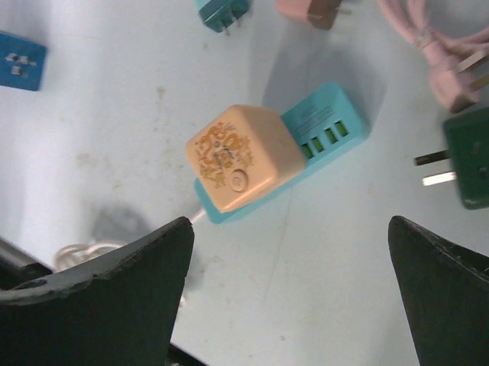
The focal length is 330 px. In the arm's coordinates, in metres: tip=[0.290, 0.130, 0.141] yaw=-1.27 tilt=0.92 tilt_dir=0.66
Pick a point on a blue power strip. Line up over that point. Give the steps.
Blue power strip: at (325, 123)
Spot straight below the gripper: (361, 198)
Offset right in the picture ≈ -0.020 m
Offset up in the picture ≈ 0.058 m
Picture right, in the arm's axes = (cos(yaw), sin(yaw)) = (cos(-1.27), sin(-1.27)) = (0.296, -0.955)
Picture up, in the arm's axes = (-sin(yaw), cos(yaw)) = (0.955, 0.296)
Move = offset right × picture right + offset up × picture up = -0.020 × (0.296, -0.955) + 0.058 × (0.955, 0.296) = (0.049, 0.036) m
Target = tip + move = (0.290, 0.130) + (0.049, 0.036) = (0.339, 0.166) m
Length of the move = √(0.049² + 0.036²) = 0.061 m
Lined up already (within 0.02 m)? 0.061 ≥ 0.02, so no
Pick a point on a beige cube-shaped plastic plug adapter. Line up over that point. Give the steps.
Beige cube-shaped plastic plug adapter: at (244, 152)
Spot straight below the gripper: (361, 198)
Offset right in the picture ≈ -0.052 m
Offset up in the picture ≈ 0.035 m
Picture right, in the arm's axes = (cos(yaw), sin(yaw)) = (cos(-1.27), sin(-1.27)) = (0.296, -0.955)
Picture up, in the arm's axes = (-sin(yaw), cos(yaw)) = (0.955, 0.296)
Move = offset right × picture right + offset up × picture up = -0.052 × (0.296, -0.955) + 0.035 × (0.955, 0.296) = (0.018, 0.060) m
Target = tip + move = (0.290, 0.130) + (0.018, 0.060) = (0.308, 0.190) m
Length of the move = √(0.018² + 0.060²) = 0.063 m
Lined up already (within 0.02 m)? 0.063 ≥ 0.02, so no
